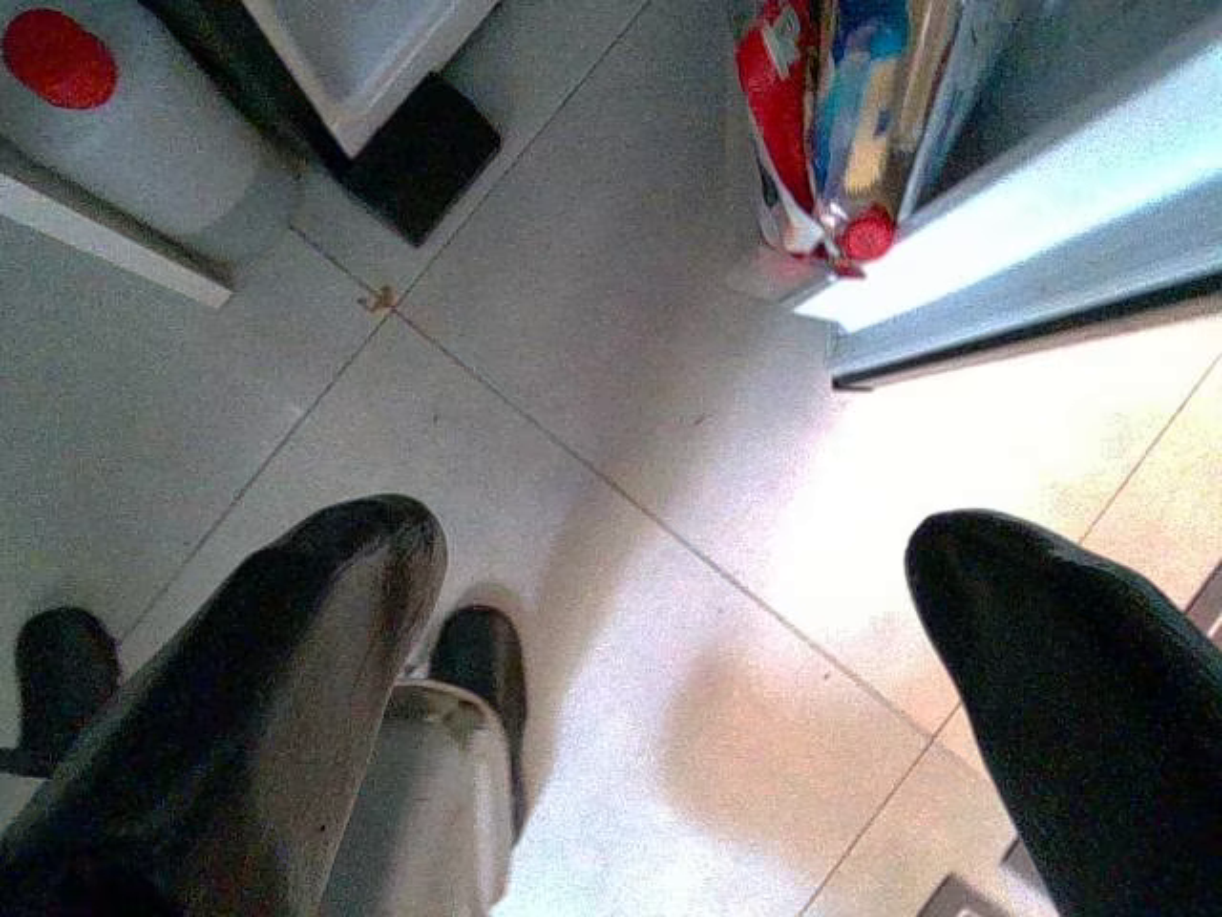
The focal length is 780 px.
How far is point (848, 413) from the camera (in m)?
0.632
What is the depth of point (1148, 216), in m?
0.232
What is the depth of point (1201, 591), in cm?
67.5
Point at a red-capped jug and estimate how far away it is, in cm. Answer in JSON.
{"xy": [115, 106], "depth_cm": 38.4}
